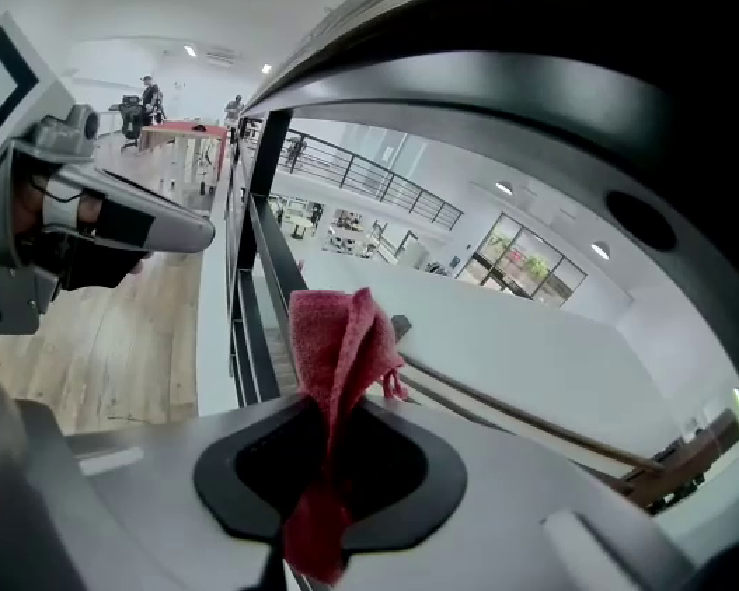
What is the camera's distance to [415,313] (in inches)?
65.71

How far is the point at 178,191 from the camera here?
1.087 metres

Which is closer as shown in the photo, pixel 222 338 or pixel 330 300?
pixel 330 300

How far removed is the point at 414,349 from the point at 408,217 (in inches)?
192.55

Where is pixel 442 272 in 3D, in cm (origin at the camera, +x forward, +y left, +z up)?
(723.3, -253.4, 79.4)

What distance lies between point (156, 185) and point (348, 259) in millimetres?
2298

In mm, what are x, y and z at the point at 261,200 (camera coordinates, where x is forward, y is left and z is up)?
(286, 165, 150)

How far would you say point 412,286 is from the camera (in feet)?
5.583

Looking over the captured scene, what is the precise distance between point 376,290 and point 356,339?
1.933m

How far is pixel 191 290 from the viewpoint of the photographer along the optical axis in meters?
0.827

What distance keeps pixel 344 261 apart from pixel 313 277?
81.1 centimetres

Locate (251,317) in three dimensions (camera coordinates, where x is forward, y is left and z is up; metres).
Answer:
(0.317, 0.196, -0.037)

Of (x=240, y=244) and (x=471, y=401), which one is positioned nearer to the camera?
(x=240, y=244)

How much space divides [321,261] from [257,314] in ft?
8.795

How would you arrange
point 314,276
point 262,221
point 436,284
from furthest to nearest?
point 314,276 → point 436,284 → point 262,221

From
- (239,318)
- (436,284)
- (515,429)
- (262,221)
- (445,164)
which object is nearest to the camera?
(262,221)

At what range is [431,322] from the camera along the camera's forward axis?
155.4 cm

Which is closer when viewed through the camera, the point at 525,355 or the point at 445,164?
the point at 525,355

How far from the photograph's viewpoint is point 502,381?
1.127 meters

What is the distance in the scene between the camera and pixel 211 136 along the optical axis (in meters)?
0.940

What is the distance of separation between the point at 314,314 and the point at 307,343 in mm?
14

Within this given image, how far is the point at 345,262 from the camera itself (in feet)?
8.030

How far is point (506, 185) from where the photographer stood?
4566 millimetres
